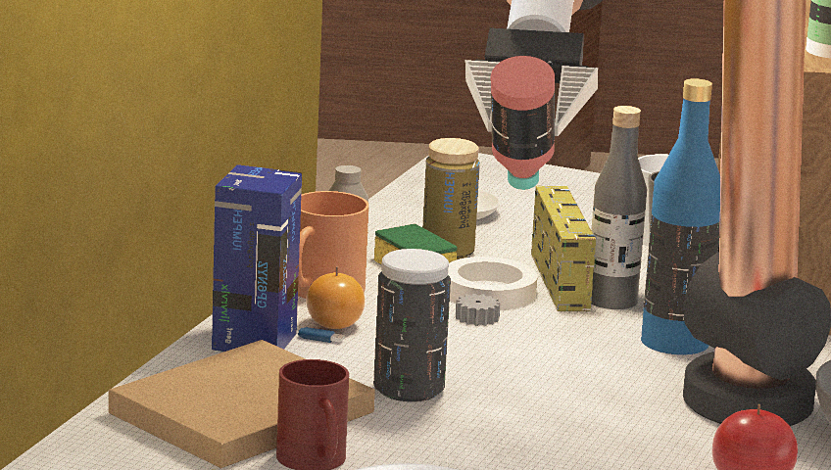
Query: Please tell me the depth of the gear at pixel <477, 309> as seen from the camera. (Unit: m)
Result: 2.79 m.
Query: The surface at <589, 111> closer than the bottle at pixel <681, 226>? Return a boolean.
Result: False
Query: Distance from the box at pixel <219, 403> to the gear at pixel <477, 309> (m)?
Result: 0.41 m.
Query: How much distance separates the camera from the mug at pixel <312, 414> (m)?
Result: 2.40 m.
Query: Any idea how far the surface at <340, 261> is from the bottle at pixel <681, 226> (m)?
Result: 0.40 m.
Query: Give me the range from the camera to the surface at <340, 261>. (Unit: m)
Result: 2.83 m.
